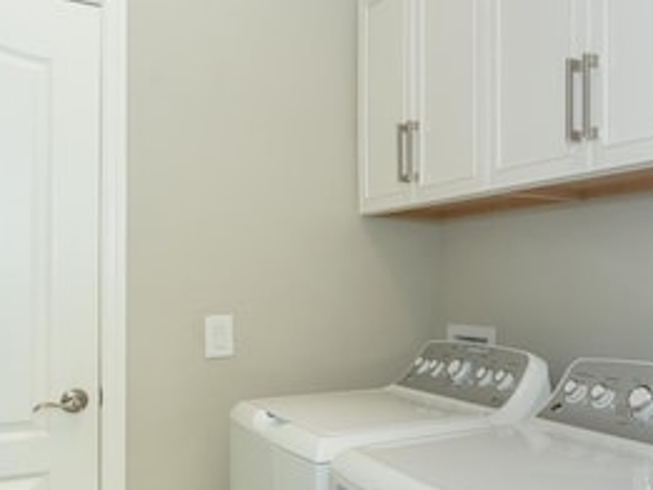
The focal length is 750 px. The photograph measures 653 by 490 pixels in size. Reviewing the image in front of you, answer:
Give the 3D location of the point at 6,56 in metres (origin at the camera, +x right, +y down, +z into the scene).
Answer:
(-0.82, -0.50, 2.27)

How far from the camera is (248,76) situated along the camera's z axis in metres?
2.49

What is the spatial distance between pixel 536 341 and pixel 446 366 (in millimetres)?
286

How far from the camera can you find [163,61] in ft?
7.89

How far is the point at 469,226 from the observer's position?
8.26 feet

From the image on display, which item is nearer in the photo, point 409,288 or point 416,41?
point 416,41

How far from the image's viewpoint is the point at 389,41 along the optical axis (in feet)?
7.66

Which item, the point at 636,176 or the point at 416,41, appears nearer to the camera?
the point at 636,176

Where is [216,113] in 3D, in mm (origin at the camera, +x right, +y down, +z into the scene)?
(-311, -396, 2450)

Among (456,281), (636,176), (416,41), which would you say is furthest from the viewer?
(456,281)

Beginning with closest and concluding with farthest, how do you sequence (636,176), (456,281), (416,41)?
(636,176)
(416,41)
(456,281)

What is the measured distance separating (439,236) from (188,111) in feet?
3.04

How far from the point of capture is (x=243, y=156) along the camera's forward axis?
247cm

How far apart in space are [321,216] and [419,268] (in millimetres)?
405

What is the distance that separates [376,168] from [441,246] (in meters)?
0.45

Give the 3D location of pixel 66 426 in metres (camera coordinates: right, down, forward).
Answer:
(-0.70, 0.51, 2.26)

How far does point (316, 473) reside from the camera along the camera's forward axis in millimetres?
1523

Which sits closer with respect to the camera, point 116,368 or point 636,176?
point 636,176

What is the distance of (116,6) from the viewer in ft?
7.75

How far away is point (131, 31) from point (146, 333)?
878 millimetres

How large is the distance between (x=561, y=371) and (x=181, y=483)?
1187 millimetres

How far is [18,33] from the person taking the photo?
228 centimetres

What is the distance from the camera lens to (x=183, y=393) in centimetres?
236
